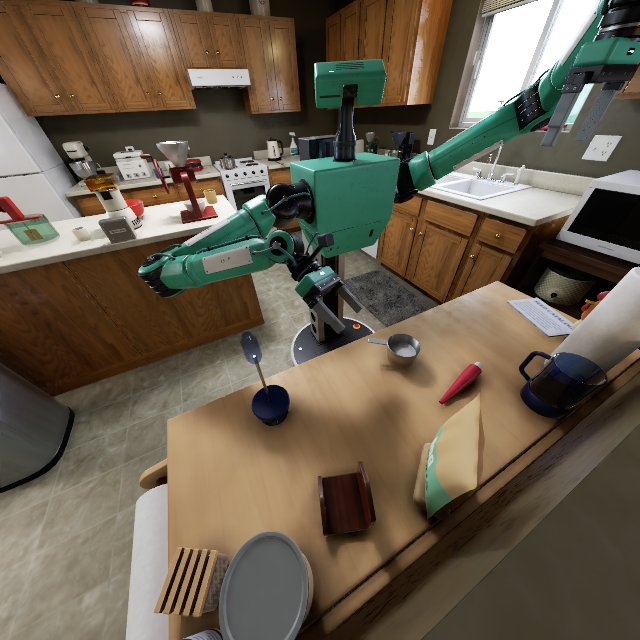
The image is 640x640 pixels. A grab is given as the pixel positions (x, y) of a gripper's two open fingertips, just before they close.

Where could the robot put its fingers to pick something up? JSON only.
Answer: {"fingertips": [[451, 377], [469, 391]]}

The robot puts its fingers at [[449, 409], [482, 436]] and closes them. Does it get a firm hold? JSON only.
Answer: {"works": true}

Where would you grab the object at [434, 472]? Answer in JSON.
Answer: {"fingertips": [[441, 418], [486, 434]]}

